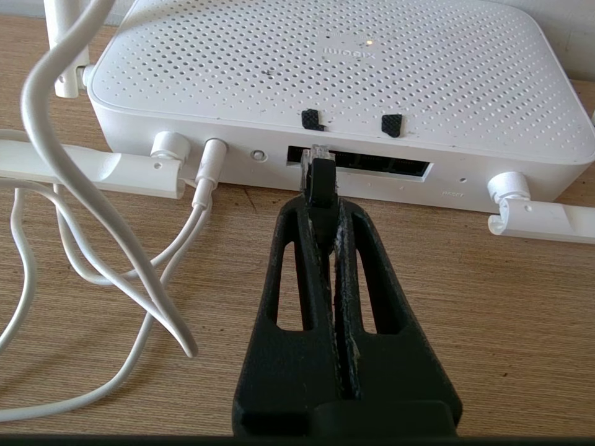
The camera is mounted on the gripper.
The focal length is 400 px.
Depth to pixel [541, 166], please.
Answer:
about 16.2 cm
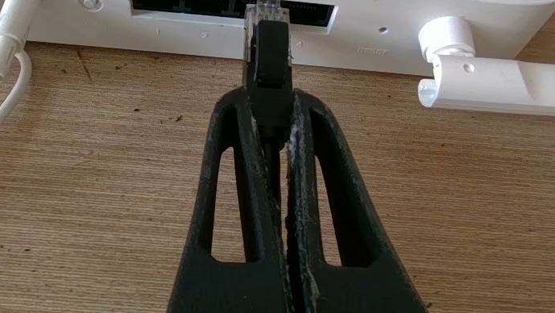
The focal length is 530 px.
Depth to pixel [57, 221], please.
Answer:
about 13.3 cm
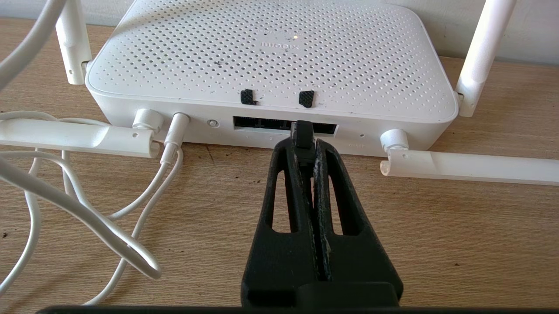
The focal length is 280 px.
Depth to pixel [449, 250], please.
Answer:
about 15.0 cm
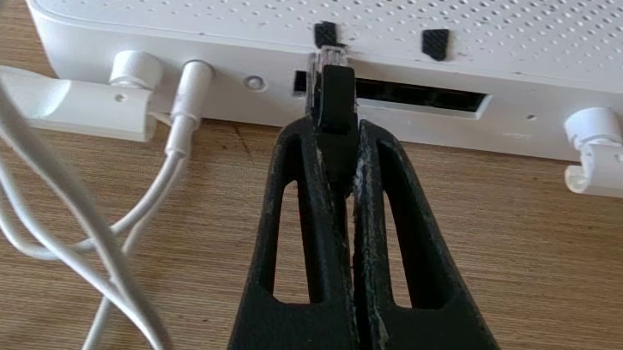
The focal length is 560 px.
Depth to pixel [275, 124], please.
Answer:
about 18.5 cm
